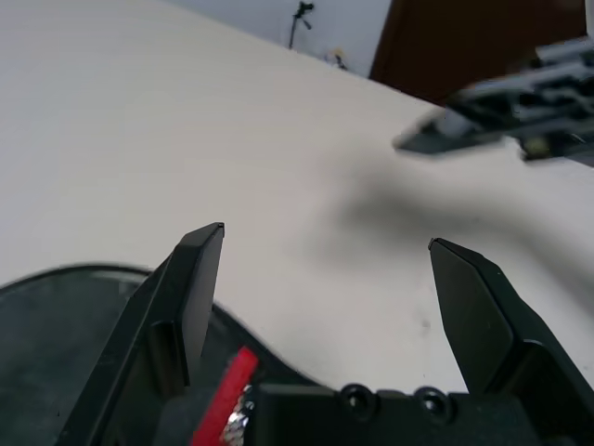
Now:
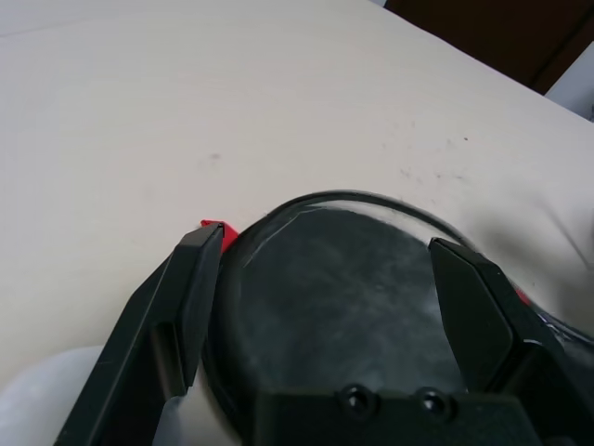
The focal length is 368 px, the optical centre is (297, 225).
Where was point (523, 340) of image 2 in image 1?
on the gripper
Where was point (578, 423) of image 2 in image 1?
on the gripper
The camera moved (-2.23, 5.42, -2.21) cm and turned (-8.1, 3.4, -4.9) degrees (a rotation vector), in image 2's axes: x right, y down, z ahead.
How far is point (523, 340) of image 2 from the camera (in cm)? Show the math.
Match in image 1: it moves with the camera, so can't triangulate
Depth ~ 7.6 cm
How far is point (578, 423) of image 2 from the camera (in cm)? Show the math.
Match in image 1: it moves with the camera, so can't triangulate
Depth ~ 6.8 cm
